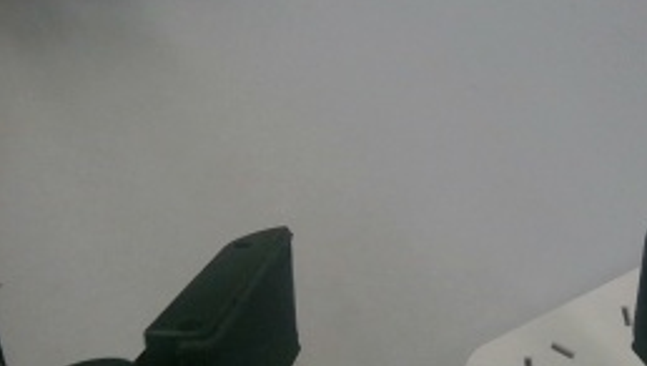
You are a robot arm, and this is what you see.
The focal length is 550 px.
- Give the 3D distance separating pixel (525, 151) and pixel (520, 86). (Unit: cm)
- 5.6 cm
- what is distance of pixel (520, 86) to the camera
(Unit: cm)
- 30.9 cm
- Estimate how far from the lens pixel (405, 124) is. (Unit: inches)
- 11.4 in
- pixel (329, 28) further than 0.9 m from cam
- no
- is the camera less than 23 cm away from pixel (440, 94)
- no
